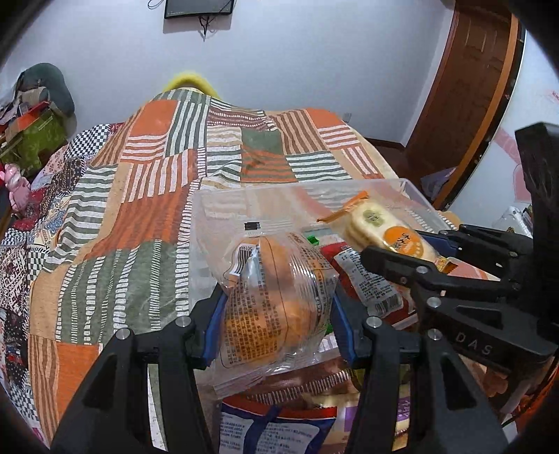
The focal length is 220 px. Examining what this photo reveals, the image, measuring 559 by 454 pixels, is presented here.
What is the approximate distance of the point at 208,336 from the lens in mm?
68

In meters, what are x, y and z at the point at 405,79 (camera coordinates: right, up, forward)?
(1.134, 1.332, 1.358)

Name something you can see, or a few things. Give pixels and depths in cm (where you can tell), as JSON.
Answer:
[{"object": "blue-and-white bag", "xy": [273, 430]}, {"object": "patchwork quilt", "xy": [140, 217], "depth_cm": 28.3}, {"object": "clear plastic bin", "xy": [412, 190]}, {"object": "cracker pack", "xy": [384, 231], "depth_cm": 13.5}, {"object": "wooden door", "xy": [468, 80]}]

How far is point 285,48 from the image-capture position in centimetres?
104.1

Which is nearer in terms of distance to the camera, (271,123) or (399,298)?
(399,298)

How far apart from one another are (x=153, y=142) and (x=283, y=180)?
33.7 cm

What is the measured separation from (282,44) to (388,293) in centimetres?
149.2

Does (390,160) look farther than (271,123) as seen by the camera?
Yes

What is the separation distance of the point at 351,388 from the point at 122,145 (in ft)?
2.037

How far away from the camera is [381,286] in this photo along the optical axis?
0.178 metres

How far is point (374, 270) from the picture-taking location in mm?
128

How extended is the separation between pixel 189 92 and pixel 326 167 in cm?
52.3

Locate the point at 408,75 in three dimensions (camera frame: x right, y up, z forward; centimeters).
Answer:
(115.7, 136.1, 133.1)

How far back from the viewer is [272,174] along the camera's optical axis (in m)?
0.434

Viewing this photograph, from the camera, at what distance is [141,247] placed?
0.696ft

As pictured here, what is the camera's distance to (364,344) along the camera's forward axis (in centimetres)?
6.6

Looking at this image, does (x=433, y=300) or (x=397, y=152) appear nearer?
(x=433, y=300)

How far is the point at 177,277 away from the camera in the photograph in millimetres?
205
